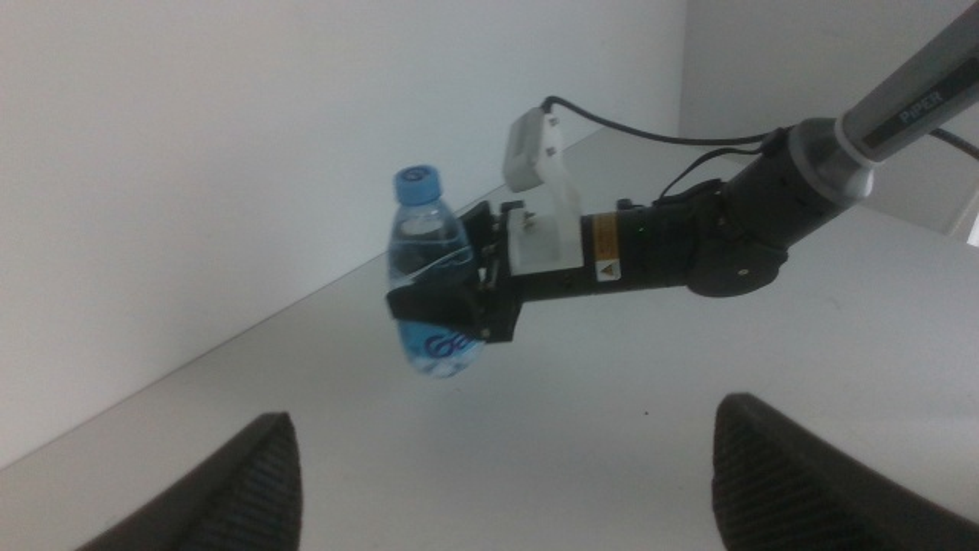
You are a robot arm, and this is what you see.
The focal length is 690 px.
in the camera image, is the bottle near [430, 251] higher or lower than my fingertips higher
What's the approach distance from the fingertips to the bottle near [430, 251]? about 332 mm
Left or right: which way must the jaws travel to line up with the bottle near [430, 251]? left
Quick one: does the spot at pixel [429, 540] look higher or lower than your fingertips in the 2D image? lower
